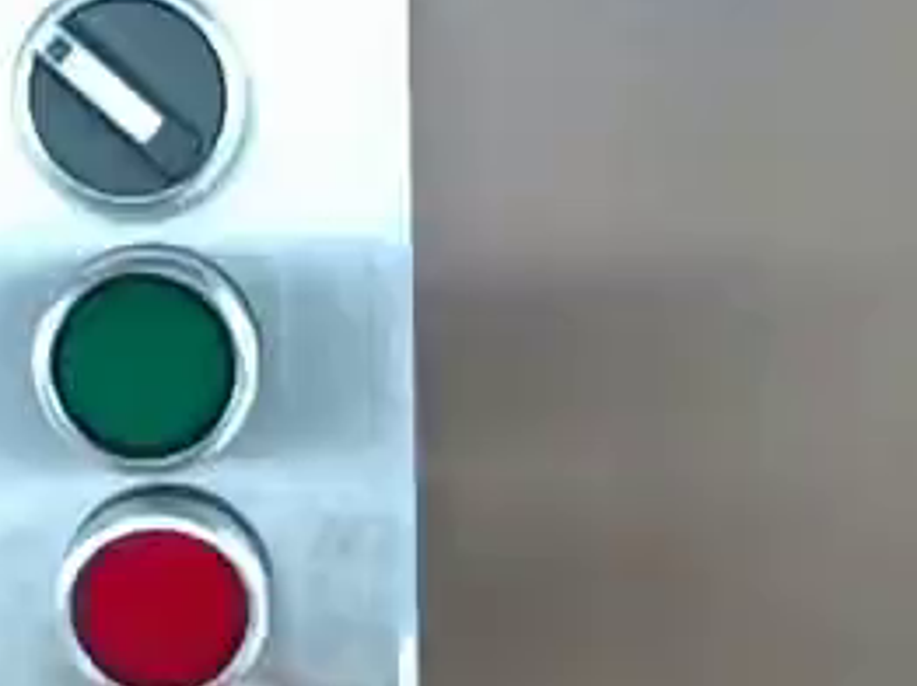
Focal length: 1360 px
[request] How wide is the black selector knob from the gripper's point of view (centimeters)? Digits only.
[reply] 2.5
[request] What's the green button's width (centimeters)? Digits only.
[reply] 2.4
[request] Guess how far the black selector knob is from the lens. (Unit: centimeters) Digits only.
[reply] 16.2
